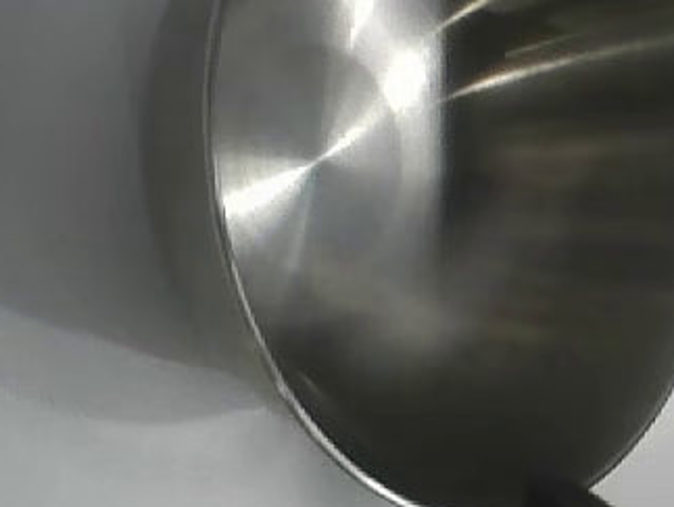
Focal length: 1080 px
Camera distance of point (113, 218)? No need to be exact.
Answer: That's 12 inches.
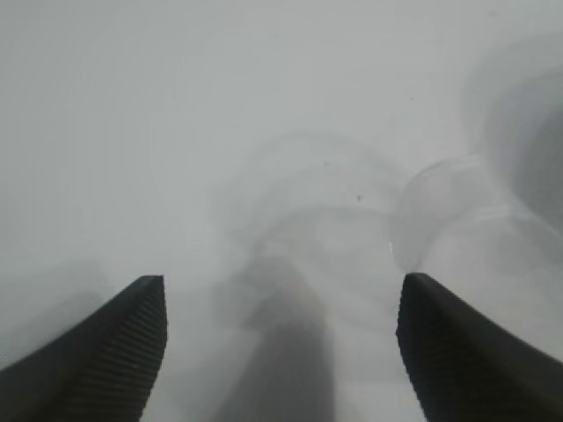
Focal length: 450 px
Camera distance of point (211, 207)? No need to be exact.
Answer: That's 7 inches.
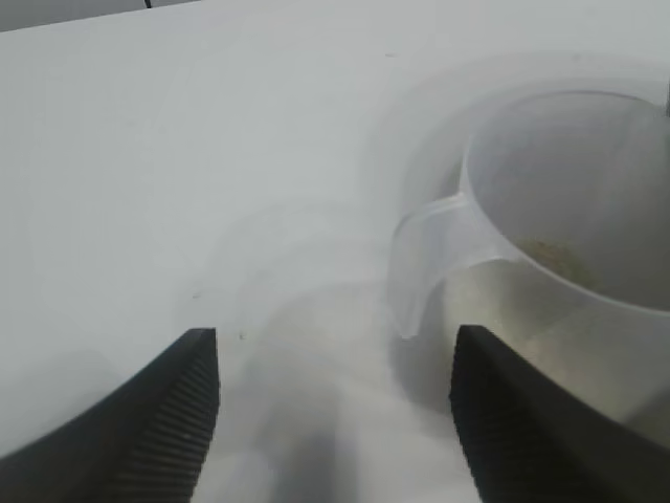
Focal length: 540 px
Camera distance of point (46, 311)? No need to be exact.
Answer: That's 7 inches.
